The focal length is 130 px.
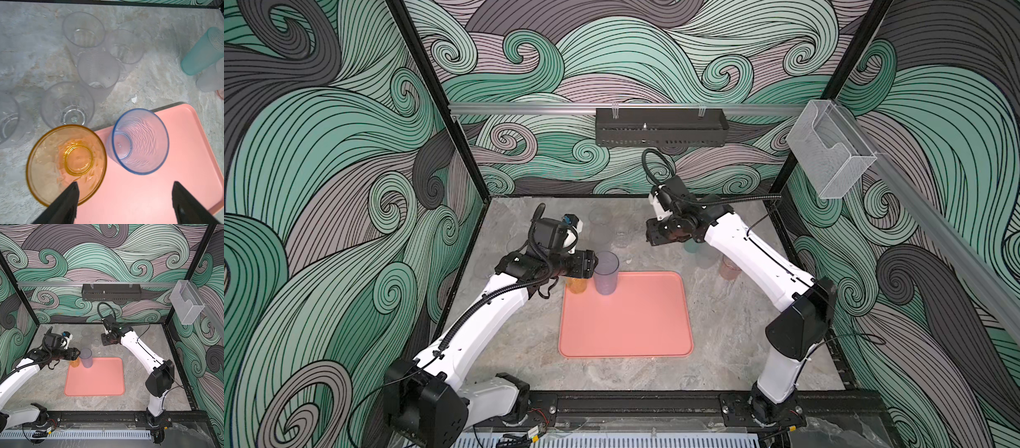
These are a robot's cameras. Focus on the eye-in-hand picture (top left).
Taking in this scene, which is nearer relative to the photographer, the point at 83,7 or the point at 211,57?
the point at 211,57

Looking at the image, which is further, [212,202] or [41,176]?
[212,202]

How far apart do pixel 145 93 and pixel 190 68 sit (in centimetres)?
17.6

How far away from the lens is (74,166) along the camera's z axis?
10.58 inches

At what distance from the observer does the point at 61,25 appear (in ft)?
1.188

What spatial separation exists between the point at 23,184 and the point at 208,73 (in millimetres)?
507

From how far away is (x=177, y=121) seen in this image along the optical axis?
34.1cm

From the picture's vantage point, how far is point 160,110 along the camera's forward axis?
0.347 metres

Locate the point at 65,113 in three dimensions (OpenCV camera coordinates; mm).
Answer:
(-104, 4, 298)

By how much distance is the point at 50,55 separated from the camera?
0.333 metres

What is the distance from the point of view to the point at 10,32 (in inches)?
12.99

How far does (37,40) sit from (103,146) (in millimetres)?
323

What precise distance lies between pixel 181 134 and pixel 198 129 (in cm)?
6.2

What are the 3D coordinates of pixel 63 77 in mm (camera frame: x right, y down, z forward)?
(-116, -78, 324)

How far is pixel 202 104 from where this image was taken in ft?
1.238

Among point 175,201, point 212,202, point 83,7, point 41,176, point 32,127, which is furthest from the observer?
point 83,7

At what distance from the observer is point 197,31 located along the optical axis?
467 millimetres

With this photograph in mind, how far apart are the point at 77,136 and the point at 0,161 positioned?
19.9cm

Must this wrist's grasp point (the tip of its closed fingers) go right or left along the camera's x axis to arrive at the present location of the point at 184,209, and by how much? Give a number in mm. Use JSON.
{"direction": "right", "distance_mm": 33}

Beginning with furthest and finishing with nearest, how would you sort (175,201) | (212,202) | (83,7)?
1. (83,7)
2. (212,202)
3. (175,201)

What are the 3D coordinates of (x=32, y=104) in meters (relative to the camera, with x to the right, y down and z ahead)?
(-0.172, -0.014, 0.296)

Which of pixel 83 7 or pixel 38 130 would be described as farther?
pixel 83 7

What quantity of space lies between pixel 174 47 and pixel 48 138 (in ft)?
1.515

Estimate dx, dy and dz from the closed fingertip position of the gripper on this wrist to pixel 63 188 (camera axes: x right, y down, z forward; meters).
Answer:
(-0.067, 0.033, 0.061)

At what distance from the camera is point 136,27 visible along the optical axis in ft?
1.350

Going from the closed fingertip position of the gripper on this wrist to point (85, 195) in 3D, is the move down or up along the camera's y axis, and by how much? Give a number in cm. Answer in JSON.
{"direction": "down", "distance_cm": 3.6}

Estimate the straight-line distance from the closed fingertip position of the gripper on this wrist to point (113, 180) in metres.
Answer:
0.204
